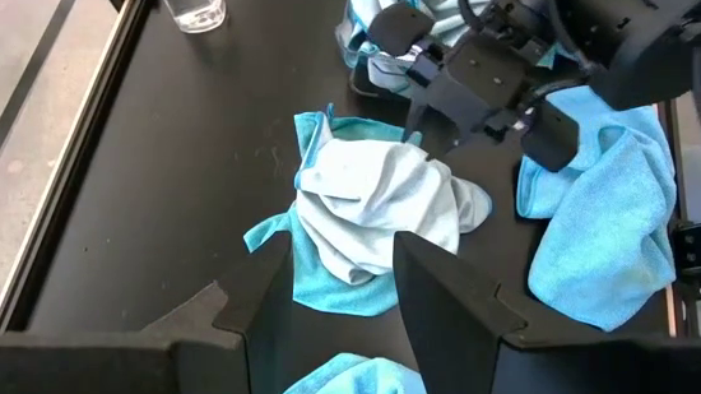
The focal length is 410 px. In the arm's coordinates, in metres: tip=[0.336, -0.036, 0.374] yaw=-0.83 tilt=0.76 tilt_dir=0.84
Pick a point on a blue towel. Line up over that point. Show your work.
Blue towel: pixel (602, 267)
Spot straight below the gripper: (351, 327)
Error right in the picture ≈ 0.248 m
Error up in the picture ≈ 0.049 m
Picture right, in the arm's axes = (cos(yaw), sin(yaw)) = (cos(-0.83), sin(-0.83)) = (0.675, -0.738)
Picture up, in the arm's axes = (-sin(yaw), cos(yaw)) = (0.738, 0.675)
Move = error right · picture right + error up · picture up = 0.248 · (0.675, -0.738) + 0.049 · (0.738, 0.675) = (0.204, -0.150) m
New position = tip + move = (0.336, -0.036) + (0.204, -0.150) = (0.540, -0.186) m
Distance to move = √(0.204² + (-0.150)²) = 0.253 m
Lined up to begin with (within 0.02 m)? 0.253 ≥ 0.02, so no
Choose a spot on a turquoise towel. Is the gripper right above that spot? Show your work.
Turquoise towel: pixel (321, 292)
Spot straight below the gripper: (351, 327)
Error right in the picture ≈ -0.031 m
Error up in the picture ≈ 0.036 m
Picture right, in the arm's axes = (cos(yaw), sin(yaw)) = (cos(-0.83), sin(-0.83)) = (0.675, -0.738)
Picture up, in the arm's axes = (-sin(yaw), cos(yaw)) = (0.738, 0.675)
Move = error right · picture right + error up · picture up = -0.031 · (0.675, -0.738) + 0.036 · (0.738, 0.675) = (0.006, 0.047) m
New position = tip + move = (0.336, -0.036) + (0.006, 0.047) = (0.342, 0.011) m
Distance to move = √(0.006² + 0.047²) = 0.047 m
Lined up (within 0.02 m)? 0.047 ≥ 0.02, so no
